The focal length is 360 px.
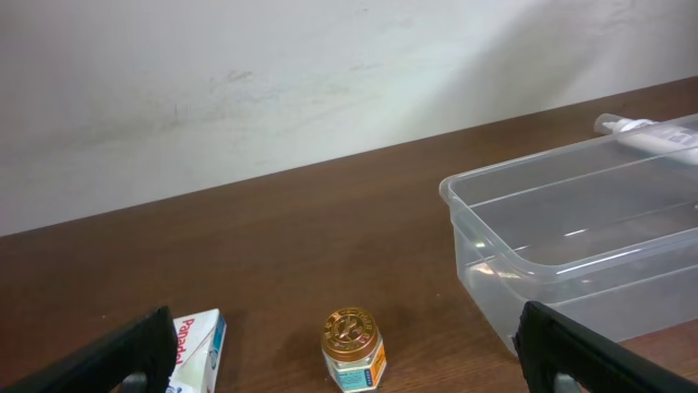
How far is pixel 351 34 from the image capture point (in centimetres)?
55.0

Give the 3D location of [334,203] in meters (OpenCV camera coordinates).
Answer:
(-0.023, 0.009, 0.498)

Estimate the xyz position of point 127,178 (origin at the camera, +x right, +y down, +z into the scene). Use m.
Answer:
(-0.373, -0.032, 0.585)

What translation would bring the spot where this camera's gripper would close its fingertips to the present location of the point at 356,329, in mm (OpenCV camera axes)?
(5, 56, 145)

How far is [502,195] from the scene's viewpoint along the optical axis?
0.311m

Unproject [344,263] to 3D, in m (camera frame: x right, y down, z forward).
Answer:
(-0.007, 0.071, 0.382)

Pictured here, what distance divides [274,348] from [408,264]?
15.1 centimetres

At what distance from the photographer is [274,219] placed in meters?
0.487

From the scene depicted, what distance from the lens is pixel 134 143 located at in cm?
56.4

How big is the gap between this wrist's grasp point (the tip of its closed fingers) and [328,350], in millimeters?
161

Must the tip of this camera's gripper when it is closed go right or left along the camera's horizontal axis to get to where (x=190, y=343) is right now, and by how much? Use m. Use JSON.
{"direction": "left", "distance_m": 0.127}

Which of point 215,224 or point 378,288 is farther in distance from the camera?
point 215,224

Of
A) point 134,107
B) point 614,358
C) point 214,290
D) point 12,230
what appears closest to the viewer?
point 614,358

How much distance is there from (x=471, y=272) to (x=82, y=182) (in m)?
0.615

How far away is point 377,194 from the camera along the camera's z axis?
1.637 feet

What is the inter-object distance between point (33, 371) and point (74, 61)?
40.7 centimetres

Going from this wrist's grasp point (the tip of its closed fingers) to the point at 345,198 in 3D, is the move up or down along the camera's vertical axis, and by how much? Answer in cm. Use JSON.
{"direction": "up", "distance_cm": 3.3}

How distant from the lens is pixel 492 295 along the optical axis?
0.278 m

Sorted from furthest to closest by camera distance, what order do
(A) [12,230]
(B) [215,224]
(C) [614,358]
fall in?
(A) [12,230], (B) [215,224], (C) [614,358]

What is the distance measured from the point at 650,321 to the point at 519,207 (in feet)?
0.402

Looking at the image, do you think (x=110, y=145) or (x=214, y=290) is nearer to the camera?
(x=214, y=290)

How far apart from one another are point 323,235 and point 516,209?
0.220 m

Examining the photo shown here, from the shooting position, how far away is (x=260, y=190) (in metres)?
0.574

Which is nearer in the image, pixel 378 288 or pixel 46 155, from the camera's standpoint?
pixel 378 288

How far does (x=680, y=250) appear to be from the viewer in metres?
0.203

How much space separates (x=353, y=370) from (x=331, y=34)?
48.0 cm

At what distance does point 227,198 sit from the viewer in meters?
0.570
